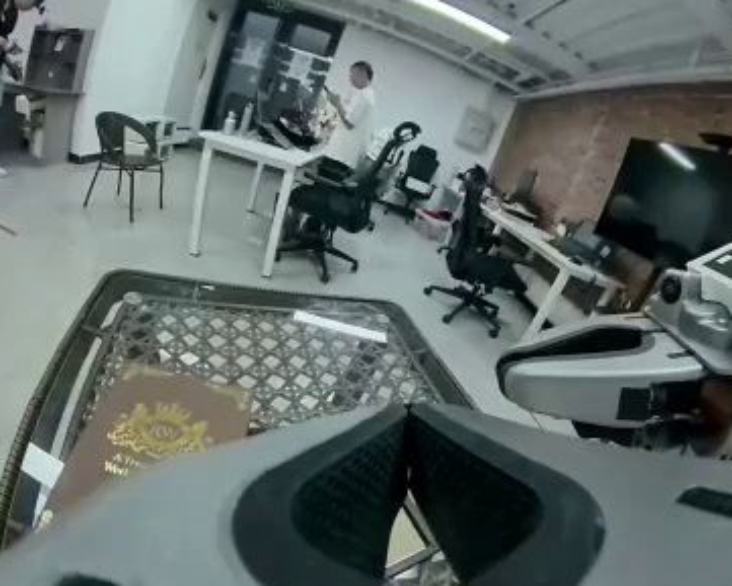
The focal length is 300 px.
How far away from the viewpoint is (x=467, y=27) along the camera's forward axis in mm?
2921

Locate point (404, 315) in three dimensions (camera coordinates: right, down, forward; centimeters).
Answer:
(9.0, 5.4, 72.0)

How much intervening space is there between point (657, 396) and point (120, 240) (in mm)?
2310

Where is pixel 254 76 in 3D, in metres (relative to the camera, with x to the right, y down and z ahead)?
(-1.868, -3.378, 4.079)

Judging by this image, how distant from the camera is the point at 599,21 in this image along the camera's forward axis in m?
1.665

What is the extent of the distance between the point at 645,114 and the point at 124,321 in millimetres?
3478

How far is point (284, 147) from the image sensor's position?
71.55 inches

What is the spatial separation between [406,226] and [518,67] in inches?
109.80

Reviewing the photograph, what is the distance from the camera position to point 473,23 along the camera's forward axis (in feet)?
7.305

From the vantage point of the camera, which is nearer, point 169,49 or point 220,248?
point 220,248

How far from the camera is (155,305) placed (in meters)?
0.483

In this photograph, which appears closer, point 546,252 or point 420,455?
point 420,455

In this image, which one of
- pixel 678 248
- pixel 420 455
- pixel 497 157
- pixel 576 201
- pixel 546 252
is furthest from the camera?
pixel 497 157

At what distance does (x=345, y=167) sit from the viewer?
7.769 feet

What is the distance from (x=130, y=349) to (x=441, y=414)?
46.8cm

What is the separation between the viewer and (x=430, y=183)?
4.534 meters

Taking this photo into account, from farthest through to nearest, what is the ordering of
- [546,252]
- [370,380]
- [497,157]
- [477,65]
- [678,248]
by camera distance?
[497,157], [477,65], [546,252], [678,248], [370,380]

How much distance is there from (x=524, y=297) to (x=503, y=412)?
1975 mm

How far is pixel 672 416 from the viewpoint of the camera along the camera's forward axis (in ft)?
0.338

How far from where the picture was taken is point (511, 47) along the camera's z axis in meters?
2.954

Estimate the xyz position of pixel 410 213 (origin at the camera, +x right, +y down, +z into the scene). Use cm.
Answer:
(70.5, -126.8, 475.6)

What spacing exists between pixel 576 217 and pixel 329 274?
2.408 meters

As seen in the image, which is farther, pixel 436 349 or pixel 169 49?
pixel 169 49
